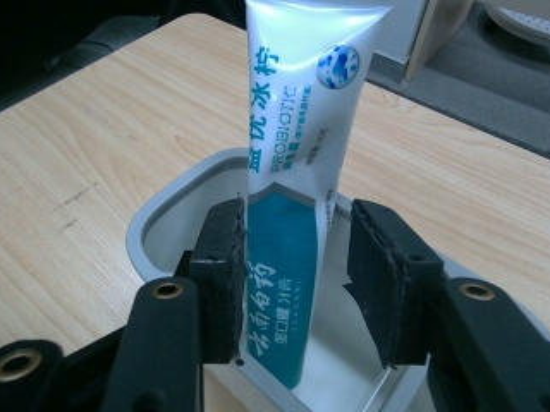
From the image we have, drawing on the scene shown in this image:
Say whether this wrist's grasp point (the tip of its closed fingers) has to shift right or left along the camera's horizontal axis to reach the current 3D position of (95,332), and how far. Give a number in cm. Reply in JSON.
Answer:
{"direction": "left", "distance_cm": 11.8}

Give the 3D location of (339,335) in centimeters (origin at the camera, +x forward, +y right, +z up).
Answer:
(21.9, 3.8, -7.6)

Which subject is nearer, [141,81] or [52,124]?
[52,124]

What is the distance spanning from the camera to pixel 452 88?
1336mm

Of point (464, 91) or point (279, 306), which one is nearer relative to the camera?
point (279, 306)

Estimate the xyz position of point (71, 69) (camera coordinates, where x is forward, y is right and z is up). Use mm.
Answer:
(1342, -747, 501)

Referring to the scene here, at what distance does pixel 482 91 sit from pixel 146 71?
1293mm

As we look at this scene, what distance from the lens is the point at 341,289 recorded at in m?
0.19

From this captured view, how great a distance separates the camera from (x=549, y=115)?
1.25 meters

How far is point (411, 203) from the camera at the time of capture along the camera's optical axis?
29.6 centimetres

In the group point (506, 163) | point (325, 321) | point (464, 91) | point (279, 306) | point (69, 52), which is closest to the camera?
point (279, 306)

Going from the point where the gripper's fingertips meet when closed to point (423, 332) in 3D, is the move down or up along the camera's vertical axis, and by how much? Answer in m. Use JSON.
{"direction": "down", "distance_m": 0.018}

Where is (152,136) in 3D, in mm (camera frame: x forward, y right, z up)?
(336, -112, 63)

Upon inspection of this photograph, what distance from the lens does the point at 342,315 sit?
0.21 m

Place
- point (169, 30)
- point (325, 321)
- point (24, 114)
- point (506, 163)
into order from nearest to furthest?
point (325, 321) → point (506, 163) → point (24, 114) → point (169, 30)

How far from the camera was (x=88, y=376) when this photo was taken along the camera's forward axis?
6.0 cm

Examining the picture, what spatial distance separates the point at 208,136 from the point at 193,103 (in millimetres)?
51

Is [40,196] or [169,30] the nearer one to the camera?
[40,196]

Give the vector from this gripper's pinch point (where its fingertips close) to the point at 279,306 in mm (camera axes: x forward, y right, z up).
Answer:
(34, -4, -33)

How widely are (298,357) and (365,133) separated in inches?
9.16

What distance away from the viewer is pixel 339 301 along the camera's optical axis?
7.90 inches

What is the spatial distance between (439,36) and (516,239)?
134.6 centimetres

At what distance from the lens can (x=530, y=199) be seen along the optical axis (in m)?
0.30

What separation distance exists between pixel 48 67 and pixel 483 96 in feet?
5.07

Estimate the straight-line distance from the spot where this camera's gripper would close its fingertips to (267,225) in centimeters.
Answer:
1.1

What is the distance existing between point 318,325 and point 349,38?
0.18 meters

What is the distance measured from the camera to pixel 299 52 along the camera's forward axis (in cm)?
8.9
